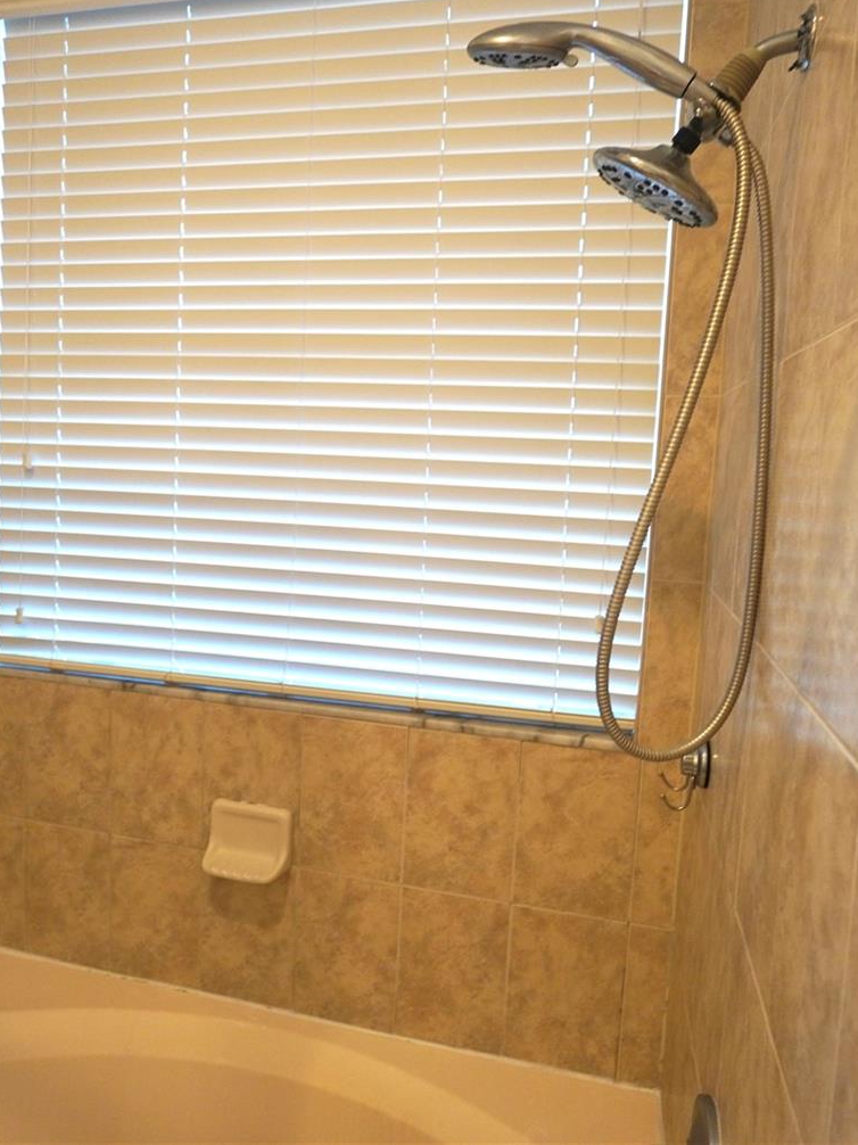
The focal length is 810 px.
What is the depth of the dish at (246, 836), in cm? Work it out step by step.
Opposite edges: (207, 836), (291, 850)
Real span ≈ 16.3 cm
Span in pixels = √((291 - 207)² + (850 - 836)²) = 85 px
Distance = focal length × real span / span in pixels = 810 × 16.3 / 85 = 155.3 cm
